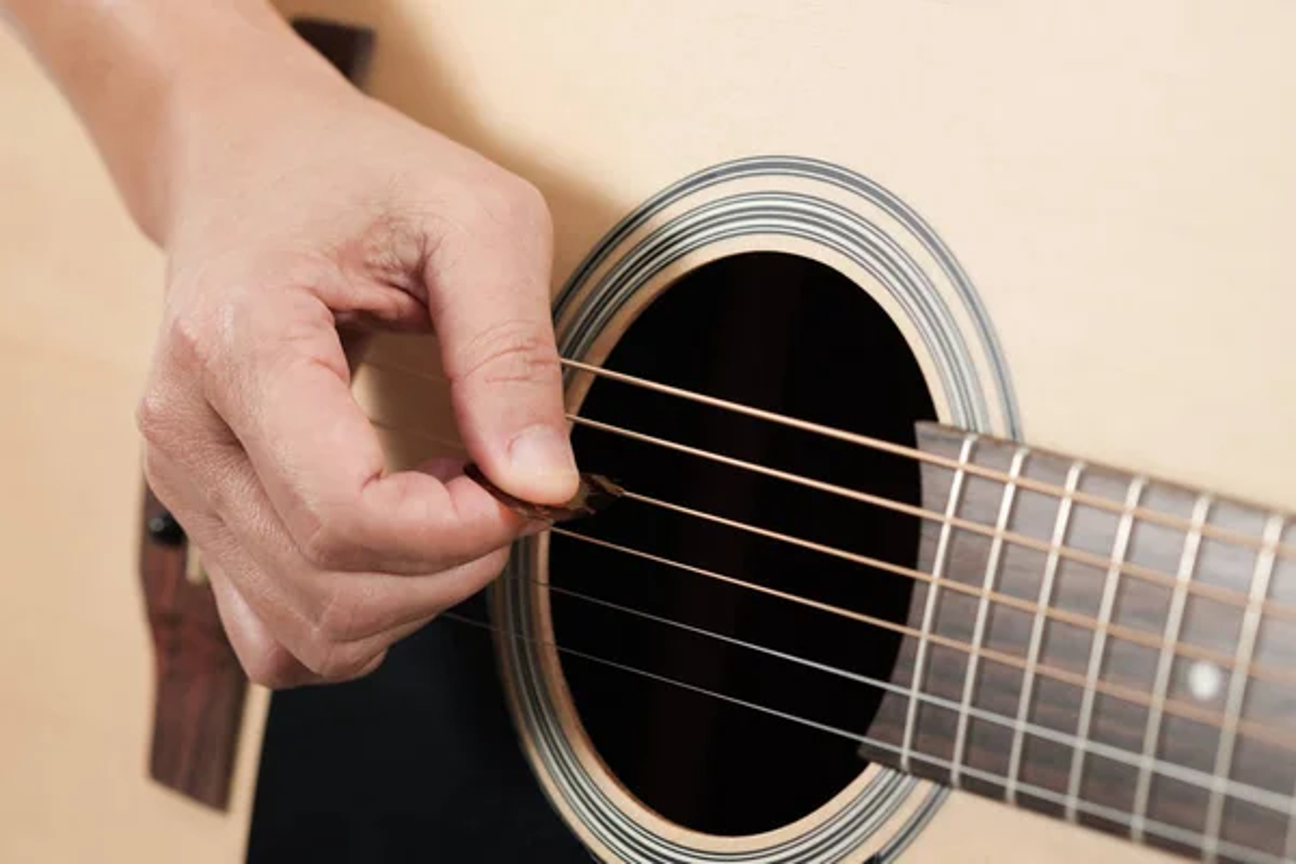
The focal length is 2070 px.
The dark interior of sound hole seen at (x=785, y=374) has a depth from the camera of 34.5 cm.
